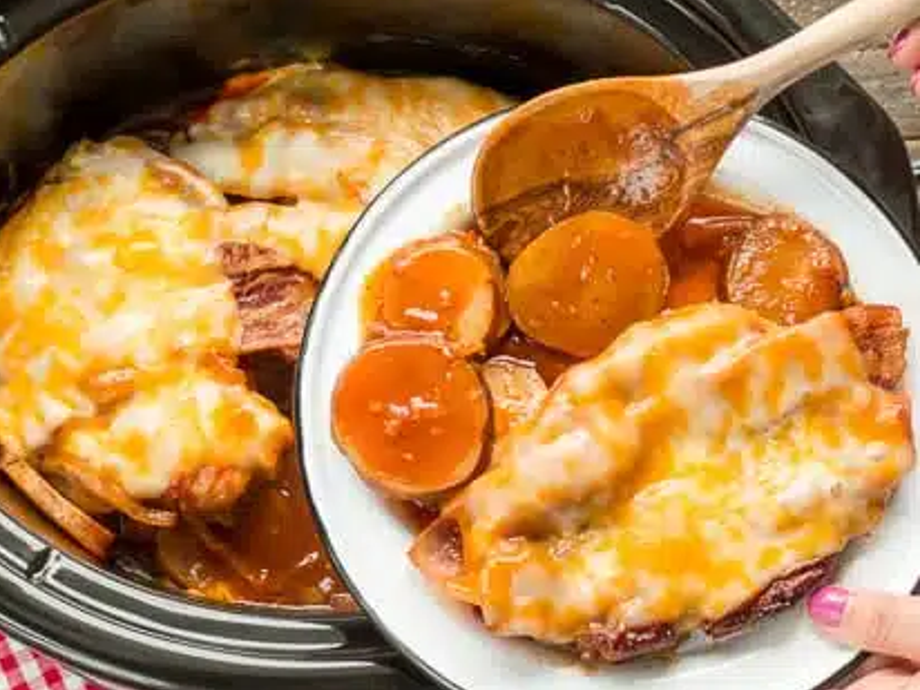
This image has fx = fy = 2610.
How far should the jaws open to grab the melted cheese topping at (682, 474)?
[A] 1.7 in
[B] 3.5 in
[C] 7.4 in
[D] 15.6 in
B
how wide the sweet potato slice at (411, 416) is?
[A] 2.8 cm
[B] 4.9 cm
B
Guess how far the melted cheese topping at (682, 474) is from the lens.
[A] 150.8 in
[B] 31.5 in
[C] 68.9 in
B
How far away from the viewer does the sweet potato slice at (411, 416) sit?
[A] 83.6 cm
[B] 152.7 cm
A
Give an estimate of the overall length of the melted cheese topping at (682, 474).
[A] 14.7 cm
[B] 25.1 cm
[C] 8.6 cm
A
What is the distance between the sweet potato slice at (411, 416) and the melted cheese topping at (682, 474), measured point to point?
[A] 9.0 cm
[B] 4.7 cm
A
